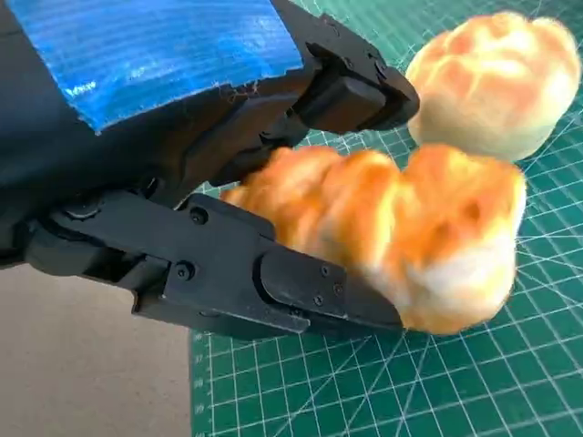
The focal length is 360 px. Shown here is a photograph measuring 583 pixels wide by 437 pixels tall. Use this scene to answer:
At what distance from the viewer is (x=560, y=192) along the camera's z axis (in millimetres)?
149

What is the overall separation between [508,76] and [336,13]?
0.667 ft

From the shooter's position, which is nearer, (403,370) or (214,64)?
(214,64)

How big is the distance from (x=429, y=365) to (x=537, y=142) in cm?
10.7

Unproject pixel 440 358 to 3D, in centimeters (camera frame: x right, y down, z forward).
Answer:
(5.3, 4.8, 12.5)

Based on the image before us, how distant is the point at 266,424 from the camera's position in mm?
128

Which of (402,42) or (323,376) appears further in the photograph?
(402,42)

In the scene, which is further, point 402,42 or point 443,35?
point 402,42

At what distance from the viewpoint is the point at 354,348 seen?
0.135 metres

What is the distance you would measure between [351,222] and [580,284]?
0.313 ft

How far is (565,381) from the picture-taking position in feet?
0.366

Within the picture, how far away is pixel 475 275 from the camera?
0.316ft

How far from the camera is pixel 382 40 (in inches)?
10.08

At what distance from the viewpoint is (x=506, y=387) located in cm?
11.5

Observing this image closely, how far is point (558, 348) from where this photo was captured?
0.383 feet

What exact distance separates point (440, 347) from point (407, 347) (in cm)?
1.1

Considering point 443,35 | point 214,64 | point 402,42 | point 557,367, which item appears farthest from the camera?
point 402,42

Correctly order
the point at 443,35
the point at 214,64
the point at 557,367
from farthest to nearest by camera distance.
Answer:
the point at 443,35
the point at 557,367
the point at 214,64

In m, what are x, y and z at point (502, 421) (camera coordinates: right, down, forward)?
(0.066, 0.062, 0.110)

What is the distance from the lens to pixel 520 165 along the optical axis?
6.40 inches

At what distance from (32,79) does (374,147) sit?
16.7cm

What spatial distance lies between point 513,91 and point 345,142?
0.278 feet

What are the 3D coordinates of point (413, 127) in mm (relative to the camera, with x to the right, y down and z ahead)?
(59, -45, 172)
